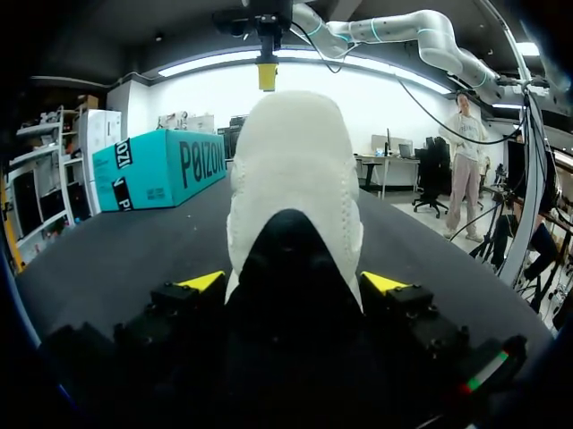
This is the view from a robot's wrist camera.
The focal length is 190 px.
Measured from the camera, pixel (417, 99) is 269 cm away.
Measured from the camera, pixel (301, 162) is 8 cm away.
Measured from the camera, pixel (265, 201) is 8 cm away.
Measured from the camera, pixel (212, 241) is 20 cm away.
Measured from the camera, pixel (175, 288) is 7 cm away.
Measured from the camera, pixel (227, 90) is 259 cm away.
